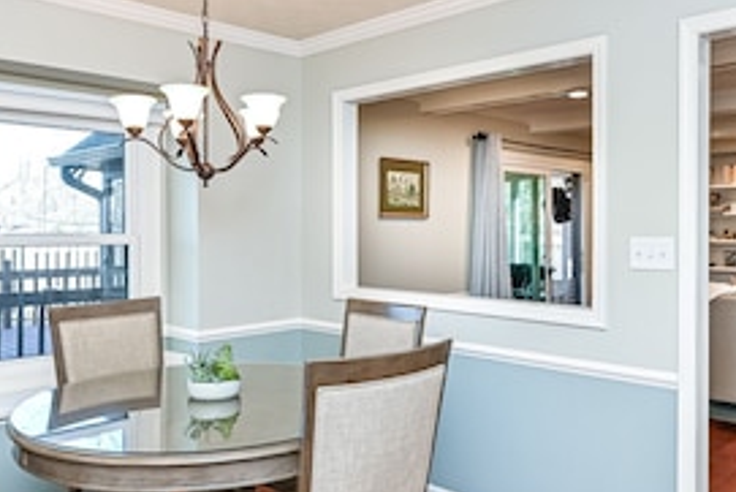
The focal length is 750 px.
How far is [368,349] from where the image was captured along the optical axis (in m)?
3.21

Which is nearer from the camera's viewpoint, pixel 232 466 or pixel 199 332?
pixel 232 466

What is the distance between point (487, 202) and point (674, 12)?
387cm

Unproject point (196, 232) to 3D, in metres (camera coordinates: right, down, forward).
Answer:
(-0.87, -0.07, 3.90)

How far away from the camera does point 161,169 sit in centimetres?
404

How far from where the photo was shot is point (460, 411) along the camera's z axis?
3511 millimetres

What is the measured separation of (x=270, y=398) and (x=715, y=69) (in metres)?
3.67

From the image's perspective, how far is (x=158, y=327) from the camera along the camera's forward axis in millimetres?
3393

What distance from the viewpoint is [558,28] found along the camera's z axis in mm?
3050

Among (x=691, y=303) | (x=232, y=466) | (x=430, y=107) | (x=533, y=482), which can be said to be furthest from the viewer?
(x=430, y=107)

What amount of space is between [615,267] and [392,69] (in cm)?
157

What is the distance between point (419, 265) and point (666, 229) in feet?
11.1

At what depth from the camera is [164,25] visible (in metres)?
3.70

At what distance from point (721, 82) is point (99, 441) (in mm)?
4839

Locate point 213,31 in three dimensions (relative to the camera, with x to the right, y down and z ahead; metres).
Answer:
(-0.80, -1.12, 3.90)

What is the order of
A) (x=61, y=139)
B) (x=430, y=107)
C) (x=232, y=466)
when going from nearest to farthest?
(x=232, y=466), (x=61, y=139), (x=430, y=107)

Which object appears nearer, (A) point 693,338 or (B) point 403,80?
(A) point 693,338

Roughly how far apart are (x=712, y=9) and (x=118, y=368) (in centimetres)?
274

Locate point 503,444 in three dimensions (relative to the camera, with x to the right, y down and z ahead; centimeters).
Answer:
(61, 88, 333)

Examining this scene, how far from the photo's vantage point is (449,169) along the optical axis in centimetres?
628

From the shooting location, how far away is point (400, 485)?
6.80ft

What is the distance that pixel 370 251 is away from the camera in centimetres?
554

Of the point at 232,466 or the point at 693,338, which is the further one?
the point at 693,338
